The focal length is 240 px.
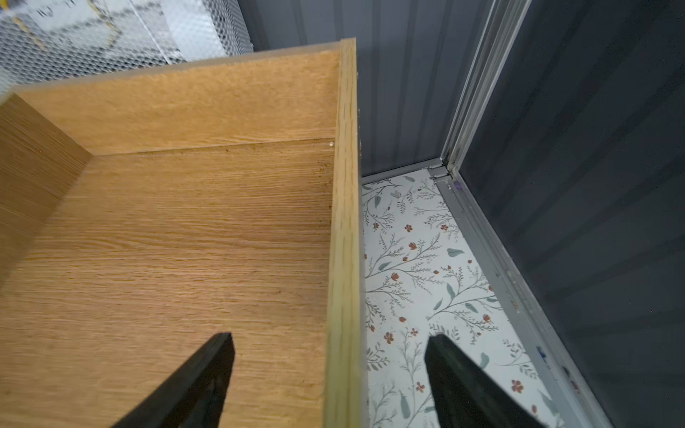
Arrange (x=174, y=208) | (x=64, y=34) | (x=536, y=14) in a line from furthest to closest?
1. (x=536, y=14)
2. (x=64, y=34)
3. (x=174, y=208)

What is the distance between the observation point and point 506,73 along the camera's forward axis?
41.2 cm

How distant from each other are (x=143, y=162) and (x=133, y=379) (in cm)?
20.1

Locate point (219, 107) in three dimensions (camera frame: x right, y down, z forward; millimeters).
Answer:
(-103, -87, 218)

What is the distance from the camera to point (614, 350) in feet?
1.108

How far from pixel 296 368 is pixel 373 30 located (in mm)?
425

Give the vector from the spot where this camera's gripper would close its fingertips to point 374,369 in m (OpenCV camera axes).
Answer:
(0.070, 0.204, 0.315)

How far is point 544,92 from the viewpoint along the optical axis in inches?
13.97

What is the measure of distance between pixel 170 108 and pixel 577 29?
47.4 cm

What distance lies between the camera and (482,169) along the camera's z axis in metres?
0.539

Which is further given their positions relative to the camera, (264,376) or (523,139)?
(523,139)

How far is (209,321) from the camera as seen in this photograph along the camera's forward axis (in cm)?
16.6

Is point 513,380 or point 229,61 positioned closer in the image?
point 229,61

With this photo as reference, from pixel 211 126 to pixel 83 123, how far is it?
0.134 metres

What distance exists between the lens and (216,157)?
250 mm

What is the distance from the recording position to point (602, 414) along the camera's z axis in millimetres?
365

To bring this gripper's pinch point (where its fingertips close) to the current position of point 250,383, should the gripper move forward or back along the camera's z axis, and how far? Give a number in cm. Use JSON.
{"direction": "forward", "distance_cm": 5.0}

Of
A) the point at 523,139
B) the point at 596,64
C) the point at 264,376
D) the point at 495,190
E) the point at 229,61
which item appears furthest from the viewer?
the point at 495,190

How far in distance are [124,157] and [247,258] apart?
0.688 feet

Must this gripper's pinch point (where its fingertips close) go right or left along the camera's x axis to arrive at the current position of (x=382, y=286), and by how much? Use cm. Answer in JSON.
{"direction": "right", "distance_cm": 9.8}

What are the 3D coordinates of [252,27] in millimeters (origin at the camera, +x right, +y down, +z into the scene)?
(-114, -241, 339)

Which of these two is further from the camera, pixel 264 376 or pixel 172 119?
pixel 172 119

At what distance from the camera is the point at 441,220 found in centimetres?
53.1

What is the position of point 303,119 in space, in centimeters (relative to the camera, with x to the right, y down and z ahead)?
(-2.8, -7.9, 22.3)

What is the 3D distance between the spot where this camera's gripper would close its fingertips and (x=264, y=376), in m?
0.079

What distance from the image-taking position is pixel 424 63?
0.422m

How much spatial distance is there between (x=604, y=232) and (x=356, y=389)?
1.421ft
